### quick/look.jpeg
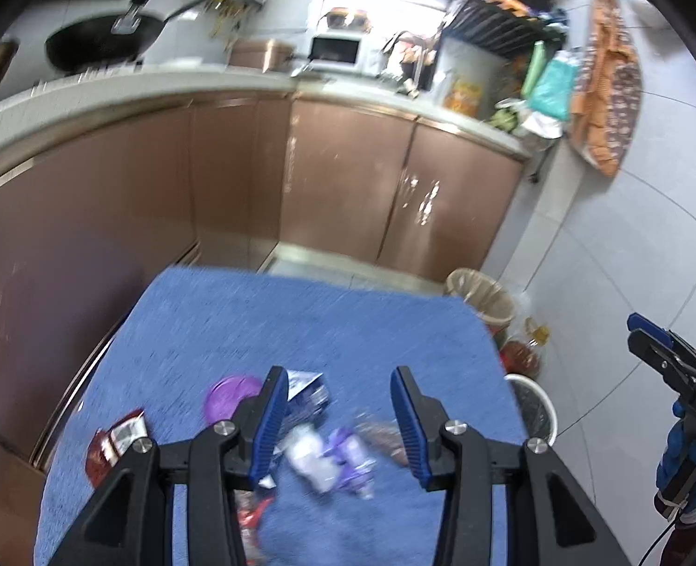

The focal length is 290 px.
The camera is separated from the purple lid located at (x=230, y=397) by 26 centimetres.
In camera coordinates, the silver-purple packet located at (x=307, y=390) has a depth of 26 centimetres.
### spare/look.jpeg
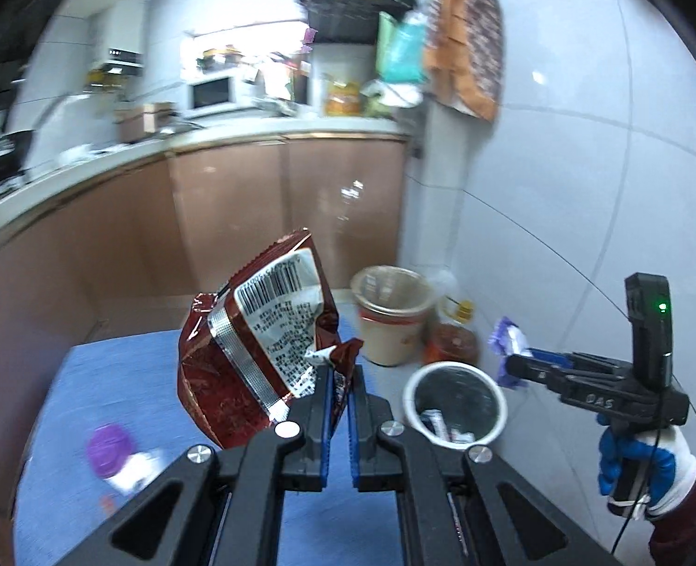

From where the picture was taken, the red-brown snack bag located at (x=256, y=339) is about 13 centimetres away.
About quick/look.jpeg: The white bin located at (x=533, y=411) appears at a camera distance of 63 centimetres.
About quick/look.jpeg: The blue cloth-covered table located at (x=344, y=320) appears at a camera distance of 41 centimetres.
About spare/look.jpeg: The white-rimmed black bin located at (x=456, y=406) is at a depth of 69 centimetres.
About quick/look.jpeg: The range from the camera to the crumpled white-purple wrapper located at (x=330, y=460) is 23 centimetres.
